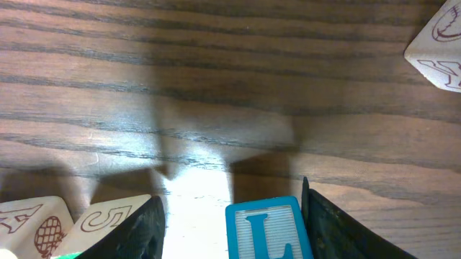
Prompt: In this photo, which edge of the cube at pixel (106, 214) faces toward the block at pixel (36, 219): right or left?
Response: left

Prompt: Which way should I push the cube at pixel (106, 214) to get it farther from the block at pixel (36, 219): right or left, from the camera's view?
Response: right

